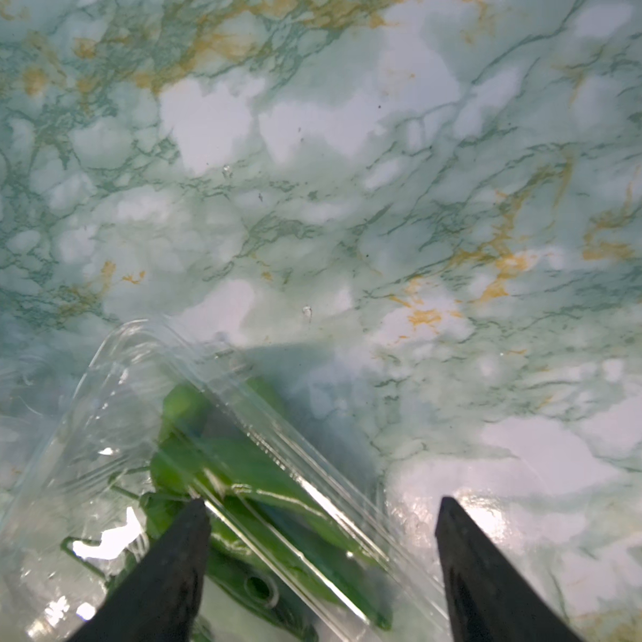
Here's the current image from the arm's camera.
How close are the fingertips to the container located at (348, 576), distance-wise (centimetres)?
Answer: Approx. 9.3 cm
